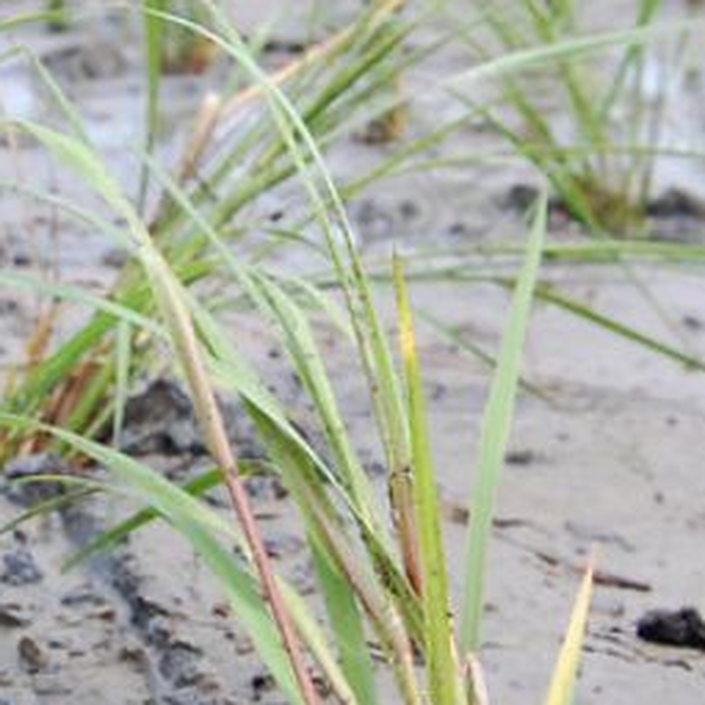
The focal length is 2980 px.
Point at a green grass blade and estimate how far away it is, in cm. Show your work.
Pixel: (499, 429)
Edges: (465, 651), (543, 197)
Size in the image = √((543 - 465)² + (651 - 197)²) = 461 px
Physical size ≈ 12.0 cm
Depth = focal length × physical size / size in the image = 2980 × 12.0 / 461 = 77.6 cm
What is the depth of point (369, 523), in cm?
73.0
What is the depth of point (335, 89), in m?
1.03
